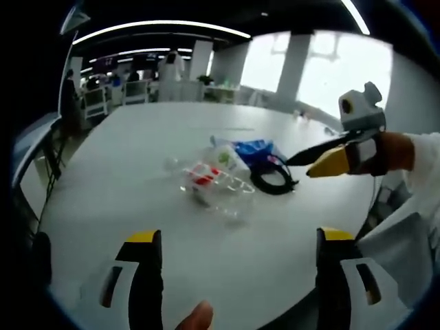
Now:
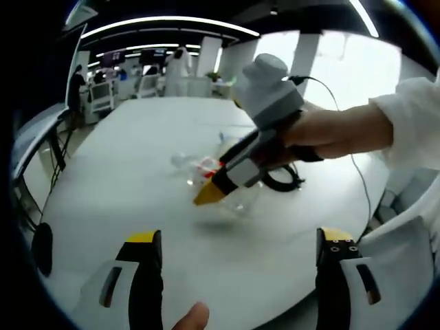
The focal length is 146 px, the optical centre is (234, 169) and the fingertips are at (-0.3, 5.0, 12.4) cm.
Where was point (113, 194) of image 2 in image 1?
[109, 201]
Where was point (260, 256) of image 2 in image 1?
[257, 259]
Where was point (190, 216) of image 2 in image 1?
[186, 219]
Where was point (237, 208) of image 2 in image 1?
[232, 212]
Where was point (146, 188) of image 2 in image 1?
[140, 194]
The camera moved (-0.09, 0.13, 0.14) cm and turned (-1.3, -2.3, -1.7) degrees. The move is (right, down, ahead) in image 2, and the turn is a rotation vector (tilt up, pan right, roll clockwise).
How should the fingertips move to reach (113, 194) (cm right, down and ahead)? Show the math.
Same point in image 1: (109, 201)
Lens distortion: too large to triangulate
Depth ≈ 19.5 cm
Right of the camera ≈ -21.9 cm
Down from the camera ≈ 4.6 cm
Offset = (right, down, depth) - fingertips = (-21.9, 4.6, 19.5) - (-0.3, 5.0, 12.4) = (-21.6, -0.4, 7.1) cm
Between the fingers? no
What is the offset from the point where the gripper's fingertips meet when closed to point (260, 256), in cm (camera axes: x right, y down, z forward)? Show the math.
Same point in image 1: (257, 259)
Lens distortion: too large to triangulate
Depth ≈ 17.7 cm
Right of the camera ≈ 3.6 cm
Down from the camera ≈ 12.2 cm
Offset = (right, down, depth) - fingertips = (3.6, 12.2, 17.7) - (-0.3, 5.0, 12.4) = (3.9, 7.2, 5.3) cm
Between the fingers? no
